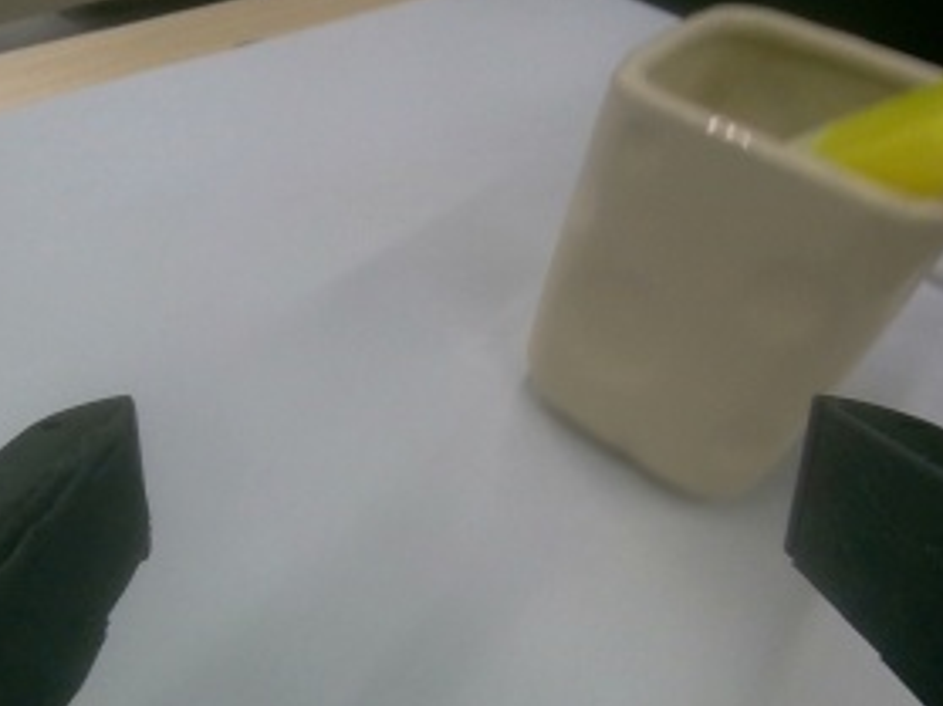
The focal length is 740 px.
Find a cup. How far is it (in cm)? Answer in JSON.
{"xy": [741, 261], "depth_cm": 16.5}
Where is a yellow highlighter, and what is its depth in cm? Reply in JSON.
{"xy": [931, 136], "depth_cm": 14.0}
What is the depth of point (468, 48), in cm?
42.7
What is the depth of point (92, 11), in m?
1.799
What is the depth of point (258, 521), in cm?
20.2
